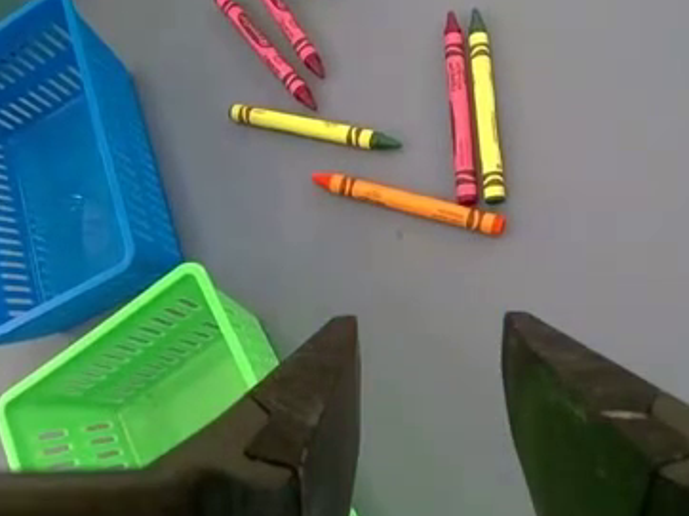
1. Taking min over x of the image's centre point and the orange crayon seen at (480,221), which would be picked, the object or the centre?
the centre
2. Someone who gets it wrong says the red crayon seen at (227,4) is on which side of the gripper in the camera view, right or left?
right
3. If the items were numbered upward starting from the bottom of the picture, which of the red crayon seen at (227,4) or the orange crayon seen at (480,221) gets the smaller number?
the orange crayon
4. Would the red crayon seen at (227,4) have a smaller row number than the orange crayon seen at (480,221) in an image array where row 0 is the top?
yes
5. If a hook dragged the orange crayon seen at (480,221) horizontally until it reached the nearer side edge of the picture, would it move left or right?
right
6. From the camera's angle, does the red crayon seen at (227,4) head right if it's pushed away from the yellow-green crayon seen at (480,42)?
no
